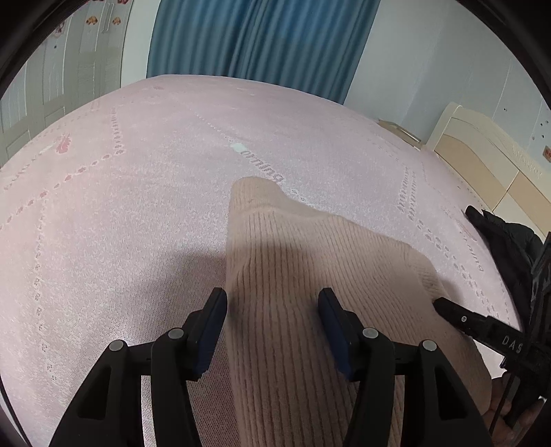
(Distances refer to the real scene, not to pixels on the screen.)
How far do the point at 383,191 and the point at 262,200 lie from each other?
28.0 centimetres

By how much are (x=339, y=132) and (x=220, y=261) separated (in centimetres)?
57.7

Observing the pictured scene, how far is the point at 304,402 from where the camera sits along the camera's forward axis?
8.1 cm

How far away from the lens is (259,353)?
0.334 ft

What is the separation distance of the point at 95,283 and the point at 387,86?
7.778 feet

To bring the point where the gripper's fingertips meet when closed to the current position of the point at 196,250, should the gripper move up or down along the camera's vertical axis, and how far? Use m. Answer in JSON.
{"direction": "up", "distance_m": 0.024}

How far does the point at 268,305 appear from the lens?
0.404 ft

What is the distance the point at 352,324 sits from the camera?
8.8 centimetres

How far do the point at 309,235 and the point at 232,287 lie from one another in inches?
3.26

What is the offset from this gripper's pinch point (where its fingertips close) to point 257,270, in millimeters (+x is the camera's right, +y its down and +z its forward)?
(-10, -13, 12)

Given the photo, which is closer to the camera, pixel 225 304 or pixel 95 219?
pixel 225 304

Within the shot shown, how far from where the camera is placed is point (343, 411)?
0.251 ft

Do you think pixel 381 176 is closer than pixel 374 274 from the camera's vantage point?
No

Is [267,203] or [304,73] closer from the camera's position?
[267,203]

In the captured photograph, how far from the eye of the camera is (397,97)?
151.5cm

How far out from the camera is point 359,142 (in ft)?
1.843

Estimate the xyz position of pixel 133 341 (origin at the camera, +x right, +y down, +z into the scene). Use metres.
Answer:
(-0.094, 0.070, 0.109)

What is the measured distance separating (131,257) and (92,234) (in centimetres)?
5.8

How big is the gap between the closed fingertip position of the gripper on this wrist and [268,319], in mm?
19

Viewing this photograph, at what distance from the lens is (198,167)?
25.7 centimetres

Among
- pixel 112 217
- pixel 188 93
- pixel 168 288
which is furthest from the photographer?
pixel 188 93

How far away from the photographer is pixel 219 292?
0.372 ft

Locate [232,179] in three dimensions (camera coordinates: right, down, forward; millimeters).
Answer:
(-50, -73, 257)

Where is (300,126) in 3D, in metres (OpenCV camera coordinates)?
(0.070, -0.286, 0.492)

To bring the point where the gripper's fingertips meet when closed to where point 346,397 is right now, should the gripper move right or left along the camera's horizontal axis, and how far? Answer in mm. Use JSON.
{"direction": "right", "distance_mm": 38}

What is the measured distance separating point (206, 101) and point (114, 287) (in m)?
0.572

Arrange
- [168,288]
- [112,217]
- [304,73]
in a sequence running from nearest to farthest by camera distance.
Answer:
[168,288] < [112,217] < [304,73]
